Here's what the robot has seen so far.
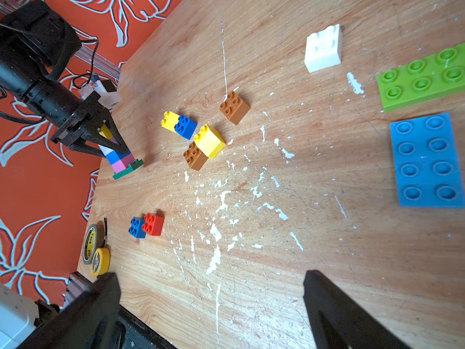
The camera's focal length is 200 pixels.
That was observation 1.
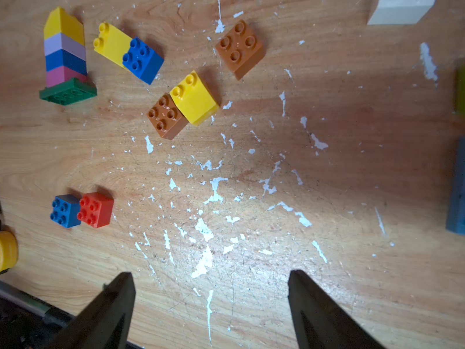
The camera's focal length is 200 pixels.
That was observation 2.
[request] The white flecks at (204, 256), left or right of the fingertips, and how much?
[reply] Something like 0.8 centimeters left.
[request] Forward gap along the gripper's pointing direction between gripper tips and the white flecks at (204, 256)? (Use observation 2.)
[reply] 8.6 centimeters or so.
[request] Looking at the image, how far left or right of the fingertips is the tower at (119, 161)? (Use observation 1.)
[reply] Estimate: 18.0 centimeters left.
